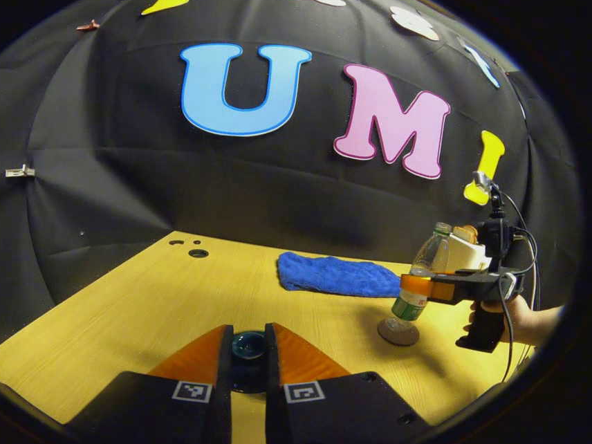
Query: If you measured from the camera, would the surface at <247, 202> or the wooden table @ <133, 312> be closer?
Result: wooden table @ <133, 312>
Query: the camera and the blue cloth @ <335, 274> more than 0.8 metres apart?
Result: Nope
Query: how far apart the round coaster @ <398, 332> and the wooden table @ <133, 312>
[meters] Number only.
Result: 0.472
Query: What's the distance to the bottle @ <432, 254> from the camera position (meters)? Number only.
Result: 0.309
